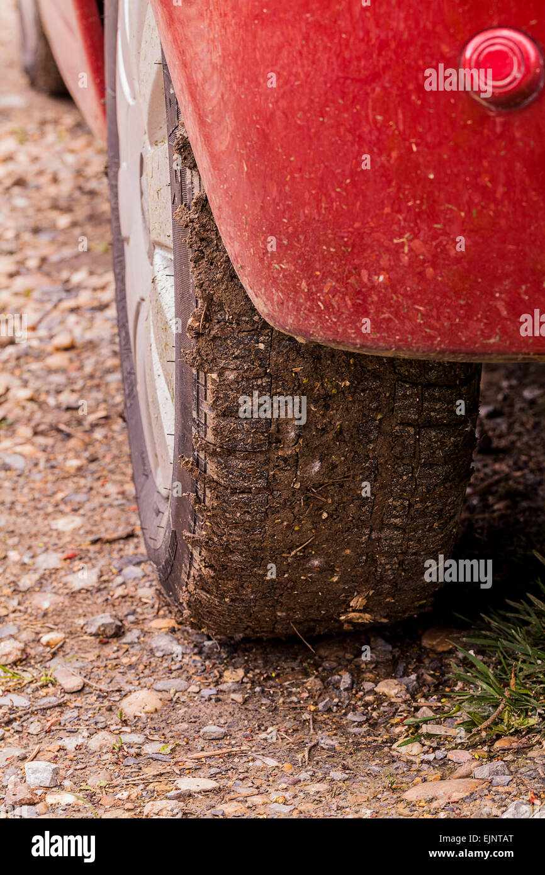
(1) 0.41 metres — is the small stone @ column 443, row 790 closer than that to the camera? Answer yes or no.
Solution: No.
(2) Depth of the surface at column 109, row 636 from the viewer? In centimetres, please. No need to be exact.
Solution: 106 centimetres.
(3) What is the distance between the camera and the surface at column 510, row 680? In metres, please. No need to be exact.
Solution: 0.93 metres.
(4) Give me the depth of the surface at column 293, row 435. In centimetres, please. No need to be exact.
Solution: 86 centimetres.
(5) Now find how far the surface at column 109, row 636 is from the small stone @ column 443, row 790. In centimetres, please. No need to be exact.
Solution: 32 centimetres.
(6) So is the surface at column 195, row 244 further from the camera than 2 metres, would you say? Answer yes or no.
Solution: No.
